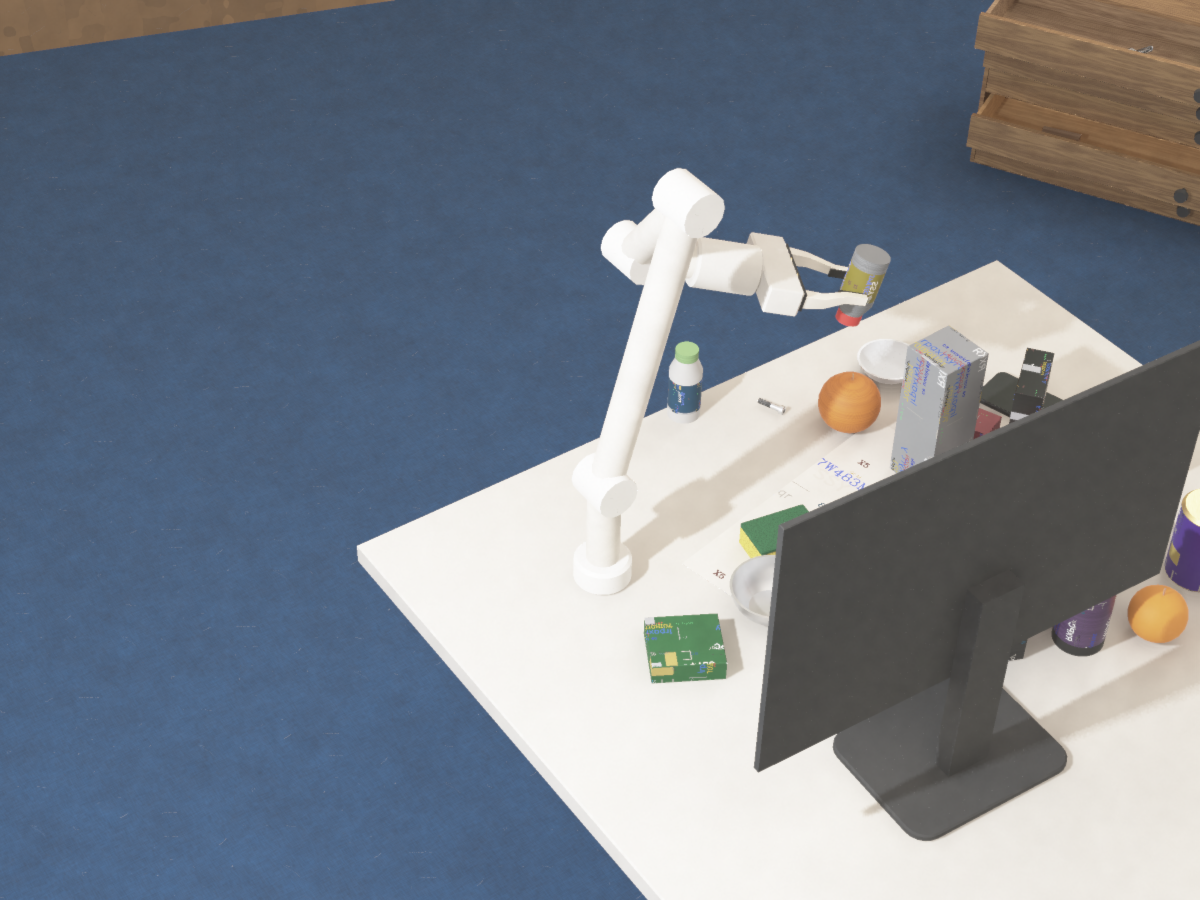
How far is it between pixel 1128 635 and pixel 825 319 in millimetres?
1504

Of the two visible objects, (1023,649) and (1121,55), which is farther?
(1121,55)

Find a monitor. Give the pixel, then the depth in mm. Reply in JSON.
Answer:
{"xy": [968, 593], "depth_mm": 2075}

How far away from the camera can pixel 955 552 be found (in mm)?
2023

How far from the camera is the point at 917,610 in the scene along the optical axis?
6.720 feet

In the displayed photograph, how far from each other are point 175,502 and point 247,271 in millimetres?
646

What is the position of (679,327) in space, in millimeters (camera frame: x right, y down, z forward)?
(147, -227, 3807)

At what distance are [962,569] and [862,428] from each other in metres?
0.62

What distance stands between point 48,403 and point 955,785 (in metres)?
1.99

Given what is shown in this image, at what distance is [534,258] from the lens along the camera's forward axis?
396.0 centimetres

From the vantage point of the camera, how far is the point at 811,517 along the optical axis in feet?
6.08

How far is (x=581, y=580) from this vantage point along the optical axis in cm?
244.4

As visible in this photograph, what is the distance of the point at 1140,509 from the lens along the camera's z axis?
217.7 centimetres

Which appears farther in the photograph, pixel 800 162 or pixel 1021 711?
pixel 800 162

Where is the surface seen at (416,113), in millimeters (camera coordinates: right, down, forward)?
(-387, -710, 4338)

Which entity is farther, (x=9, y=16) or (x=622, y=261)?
(x=9, y=16)

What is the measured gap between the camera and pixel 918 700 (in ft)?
7.61

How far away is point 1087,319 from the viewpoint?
3.85m
